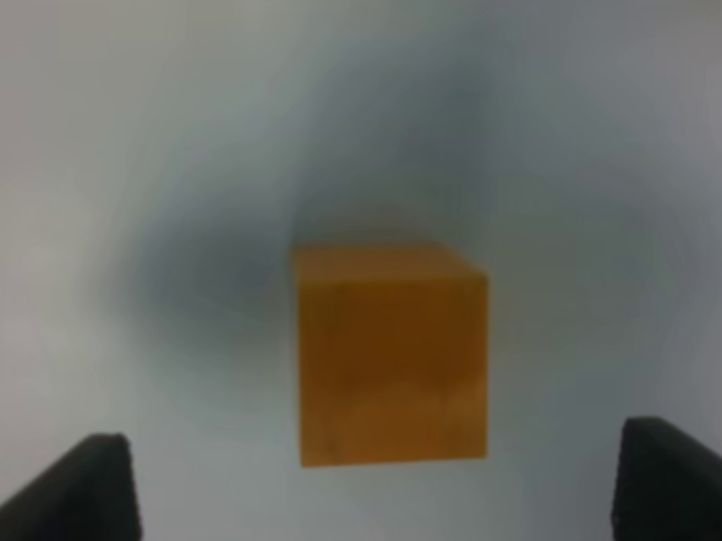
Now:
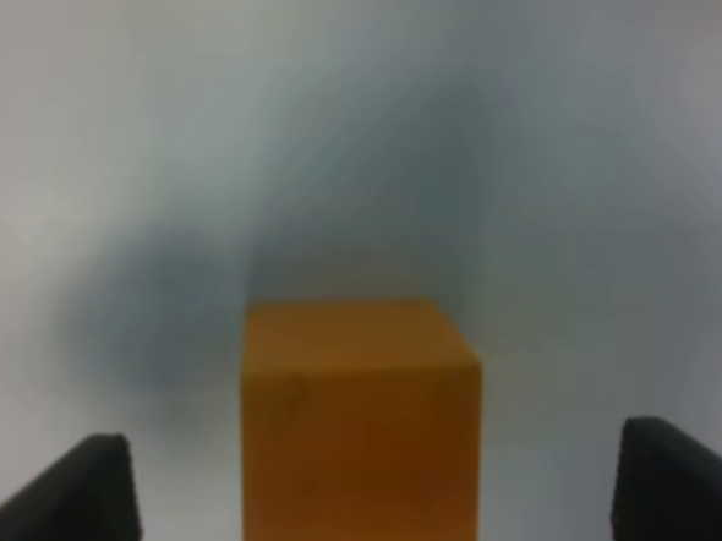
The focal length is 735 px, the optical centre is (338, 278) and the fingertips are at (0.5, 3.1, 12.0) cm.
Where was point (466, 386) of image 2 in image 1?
[475, 294]
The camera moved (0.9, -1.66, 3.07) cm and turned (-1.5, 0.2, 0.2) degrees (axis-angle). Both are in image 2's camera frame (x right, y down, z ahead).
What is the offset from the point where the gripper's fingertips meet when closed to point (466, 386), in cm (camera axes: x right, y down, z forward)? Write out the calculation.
In image 1: (475, 294)
Lens distortion: small
Corrected for the turn = (475, 294) rotated by (1.5, -0.2, -0.2) degrees = (472, 274)
Disparity in y = 274 - 386 = -112 px
Pixels from centre = 274 - 278 = -4 px
Depth = (focal length * move down - pixels from centre * move ahead) / disparity = (735 * (-1.66) - (-4) * 3.07) / (-112) = (-1220.1 - (-12.28)) / (-112) = -1207.82 / (-112) = 10.8 cm
Right of the camera = (x - centre x) * depth / focal length = (466 - 338) * 10.8 / 735 = 1.9 cm
Down from the camera = (y - centre y) * depth / focal length = (386 - 278) * 10.8 / 735 = 1.6 cm
From the fingertips = (right, down, depth) - fingertips = (1.9, 1.6, 10.8) - (0.5, 3.1, 12.0) = (1.4, -1.5, -1.2) cm
Between the fingers? no
